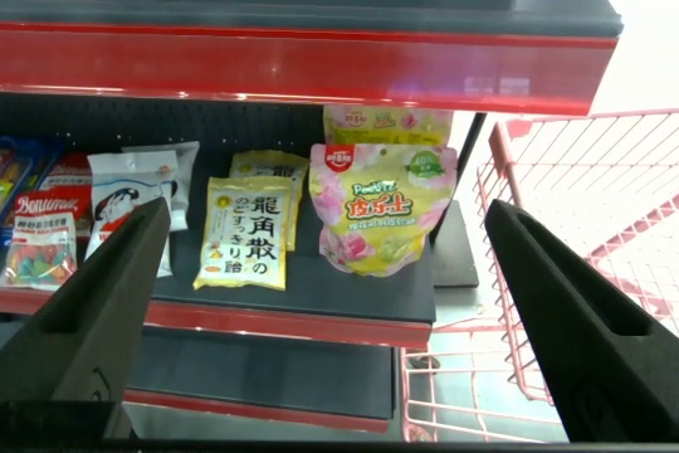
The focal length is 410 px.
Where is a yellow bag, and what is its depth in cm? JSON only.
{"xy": [243, 251], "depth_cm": 61.0}
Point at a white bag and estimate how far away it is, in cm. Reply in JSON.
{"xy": [132, 175], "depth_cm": 65.2}
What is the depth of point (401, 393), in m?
0.909
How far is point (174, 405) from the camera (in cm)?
94.4
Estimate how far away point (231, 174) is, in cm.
68.6
